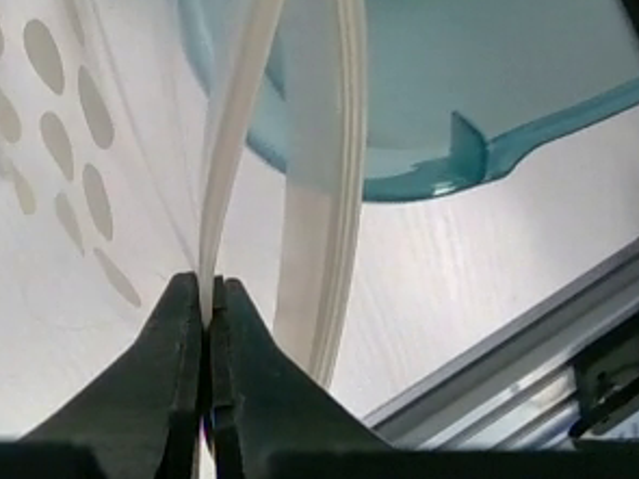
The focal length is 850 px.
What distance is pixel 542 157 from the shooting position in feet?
1.28

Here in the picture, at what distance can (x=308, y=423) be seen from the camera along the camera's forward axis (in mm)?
85

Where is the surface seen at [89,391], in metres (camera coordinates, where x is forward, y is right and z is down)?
(0.092, -0.025, 0.017)

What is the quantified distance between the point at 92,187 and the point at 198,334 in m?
0.17

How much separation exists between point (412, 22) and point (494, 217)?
0.450 feet

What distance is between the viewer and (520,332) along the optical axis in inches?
17.73

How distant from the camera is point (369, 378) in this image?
409mm

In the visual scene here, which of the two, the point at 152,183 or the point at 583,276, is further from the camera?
the point at 583,276

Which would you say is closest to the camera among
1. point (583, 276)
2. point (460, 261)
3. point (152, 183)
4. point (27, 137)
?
point (27, 137)

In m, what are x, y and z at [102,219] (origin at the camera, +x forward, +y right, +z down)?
(0.285, -0.075, -0.007)

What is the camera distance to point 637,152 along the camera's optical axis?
0.42m

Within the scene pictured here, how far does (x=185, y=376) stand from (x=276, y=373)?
1.1 cm

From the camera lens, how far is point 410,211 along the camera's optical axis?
14.38 inches

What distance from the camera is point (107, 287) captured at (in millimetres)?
307

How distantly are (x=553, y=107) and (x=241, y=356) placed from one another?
18.0 cm

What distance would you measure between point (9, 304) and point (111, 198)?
0.179 ft

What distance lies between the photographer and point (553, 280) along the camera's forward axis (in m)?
0.44

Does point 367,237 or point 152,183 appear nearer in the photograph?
point 152,183

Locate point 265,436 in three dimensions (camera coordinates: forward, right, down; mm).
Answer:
(80, -5, 18)

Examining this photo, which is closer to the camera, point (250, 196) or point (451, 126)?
point (451, 126)

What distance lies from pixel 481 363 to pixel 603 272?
0.08 m

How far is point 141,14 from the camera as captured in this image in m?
0.24

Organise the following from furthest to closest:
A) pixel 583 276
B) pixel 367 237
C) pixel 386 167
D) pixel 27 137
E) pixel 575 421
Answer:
pixel 575 421
pixel 583 276
pixel 367 237
pixel 27 137
pixel 386 167
